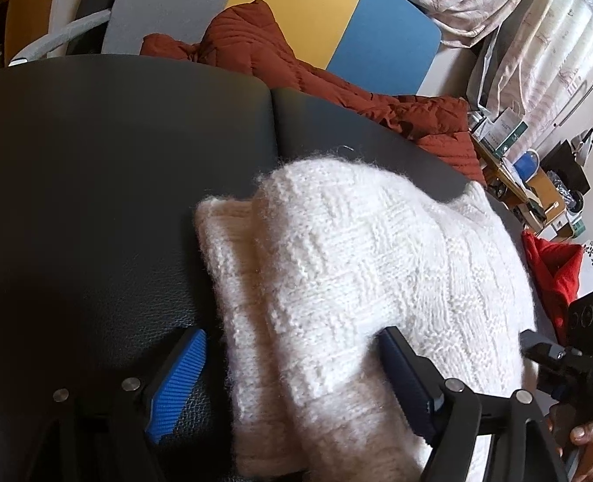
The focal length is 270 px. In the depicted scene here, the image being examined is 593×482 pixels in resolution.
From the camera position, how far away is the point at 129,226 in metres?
0.13

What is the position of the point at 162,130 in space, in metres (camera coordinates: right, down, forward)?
(-0.106, -0.089, 0.182)

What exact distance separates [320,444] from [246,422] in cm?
3.3

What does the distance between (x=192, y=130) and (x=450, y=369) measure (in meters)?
0.24

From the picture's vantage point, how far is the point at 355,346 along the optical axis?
3.77 inches

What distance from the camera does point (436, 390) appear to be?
66 mm

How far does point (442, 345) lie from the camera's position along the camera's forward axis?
0.349 feet

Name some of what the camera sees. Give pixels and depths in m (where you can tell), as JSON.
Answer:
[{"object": "rust-red quilted jacket", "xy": [319, 73]}, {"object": "white knitted sweater", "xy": [341, 283], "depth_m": 0.105}, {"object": "red cloth", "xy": [560, 270]}, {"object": "cluttered wooden shelf", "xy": [525, 178]}]

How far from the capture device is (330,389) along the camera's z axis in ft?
0.28

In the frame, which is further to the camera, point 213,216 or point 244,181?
point 244,181

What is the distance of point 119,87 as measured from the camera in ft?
0.63

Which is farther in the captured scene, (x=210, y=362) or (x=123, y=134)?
(x=123, y=134)

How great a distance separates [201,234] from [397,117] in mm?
436

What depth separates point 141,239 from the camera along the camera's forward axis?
0.424 feet

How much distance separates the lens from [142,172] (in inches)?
5.99

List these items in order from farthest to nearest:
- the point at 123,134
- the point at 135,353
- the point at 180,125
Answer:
the point at 180,125 > the point at 123,134 > the point at 135,353

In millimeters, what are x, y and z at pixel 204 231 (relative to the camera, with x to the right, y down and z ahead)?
(-48, -5, 134)

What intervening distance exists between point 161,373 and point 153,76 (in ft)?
0.96
